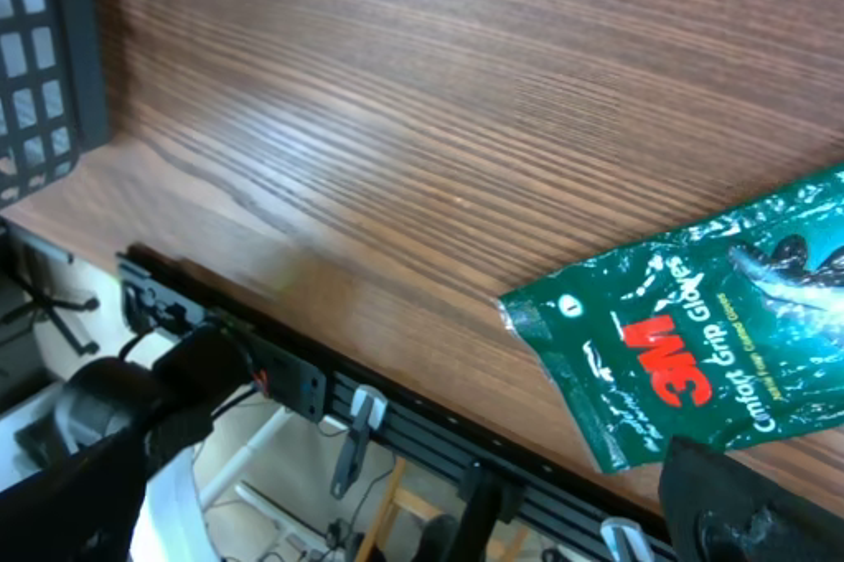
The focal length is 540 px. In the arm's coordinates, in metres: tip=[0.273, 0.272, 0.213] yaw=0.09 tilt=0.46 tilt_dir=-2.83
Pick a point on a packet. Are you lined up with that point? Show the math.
Packet: at (754, 340)
Where the gripper would land: (598, 134)
Error right in the image ≈ 0.094 m
Error up in the image ≈ -0.087 m
Image right, in the arm's axes = (cos(yaw), sin(yaw)) = (cos(0.09), sin(0.09)) = (0.996, 0.090)
Image up, in the arm's axes = (-sin(yaw), cos(yaw)) = (-0.090, 0.996)
Move = error right × image right + error up × image up = 0.094 × (0.996, 0.090) + (-0.087) × (-0.090, 0.996) = (0.101, -0.078) m
Goal = tip + move = (0.273, 0.272) + (0.101, -0.078) = (0.374, 0.194) m
Distance to move = √(0.101² + (-0.078)²) = 0.128 m
Lined up (within 0.02 m)? 0.128 ≥ 0.02, so no
